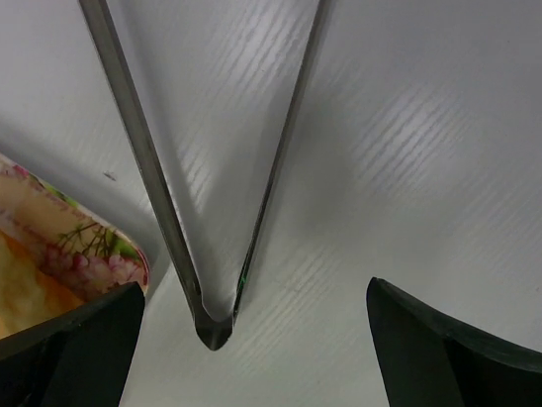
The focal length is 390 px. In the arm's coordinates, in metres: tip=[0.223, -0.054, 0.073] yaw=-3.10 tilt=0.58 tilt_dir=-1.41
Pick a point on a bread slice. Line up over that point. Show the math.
Bread slice: pixel (1, 294)
Going straight down, the gripper lands at: (266, 249)
Offset right in the image ≈ -0.101 m
Offset up in the image ≈ -0.003 m
Image right, in the arm's axes = (cos(yaw), sin(yaw)) = (cos(-3.10), sin(-3.10)) = (-0.999, -0.042)
Image up, in the arm's axes = (-sin(yaw), cos(yaw)) = (0.042, -0.999)
Move = offset right × image right + offset up × image up = -0.101 × (-0.999, -0.042) + (-0.003) × (0.042, -0.999) = (0.101, 0.007) m
New position = tip + move = (0.223, -0.054) + (0.101, 0.007) = (0.324, -0.047) m
Length of the move = √(0.101² + 0.007²) = 0.101 m
Lined up to begin with (within 0.02 m)? 0.101 ≥ 0.02, so no
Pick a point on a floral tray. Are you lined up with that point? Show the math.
Floral tray: pixel (75, 248)
Going straight down, the gripper lands at: (266, 249)
Offset right in the image ≈ -0.098 m
Offset up in the image ≈ 0.001 m
Image right, in the arm's axes = (cos(yaw), sin(yaw)) = (cos(-3.10), sin(-3.10)) = (-0.999, -0.042)
Image up, in the arm's axes = (-sin(yaw), cos(yaw)) = (0.042, -0.999)
Move = offset right × image right + offset up × image up = -0.098 × (-0.999, -0.042) + 0.001 × (0.042, -0.999) = (0.098, 0.003) m
New position = tip + move = (0.223, -0.054) + (0.098, 0.003) = (0.321, -0.051) m
Length of the move = √(0.098² + 0.003²) = 0.098 m
Lined up (within 0.02 m)? 0.098 ≥ 0.02, so no
